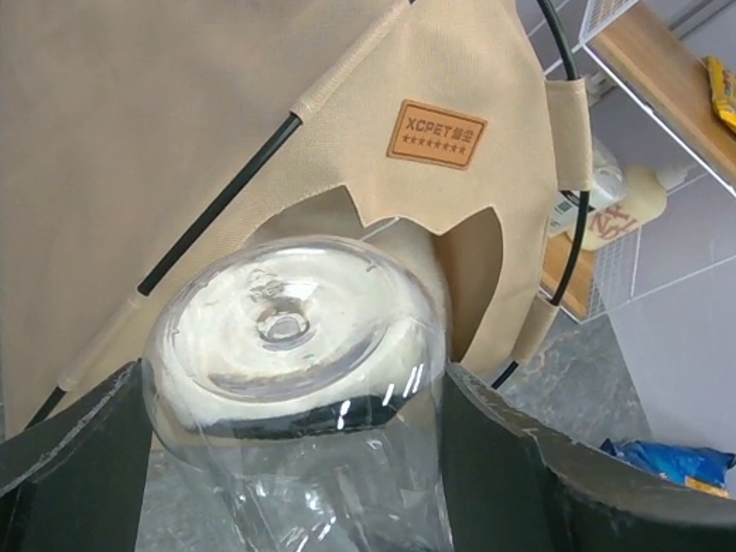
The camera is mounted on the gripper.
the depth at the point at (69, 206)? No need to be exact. Roughly 36 cm.
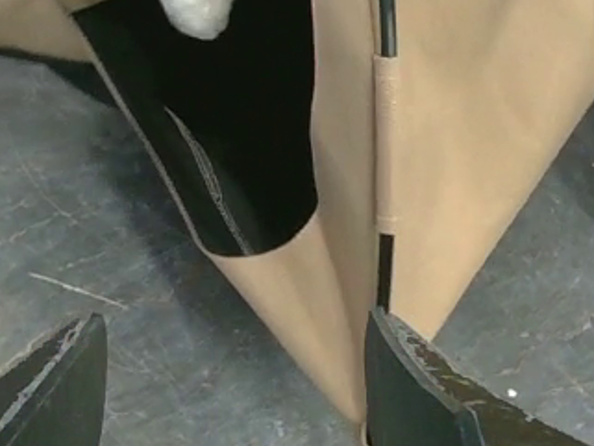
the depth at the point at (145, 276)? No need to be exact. Roughly 55 cm.
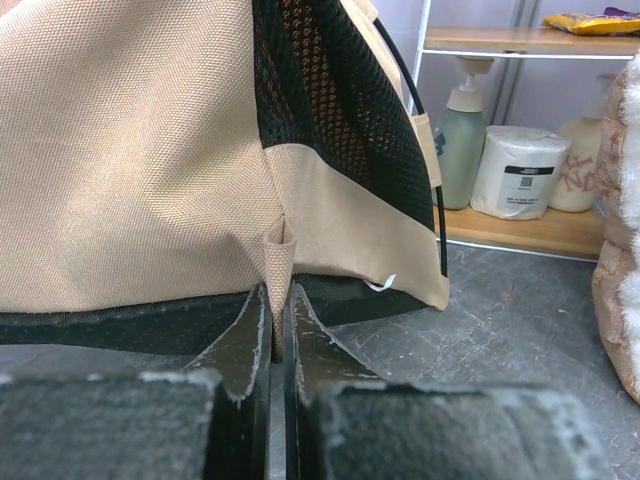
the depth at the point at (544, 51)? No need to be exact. Roughly 48 cm.
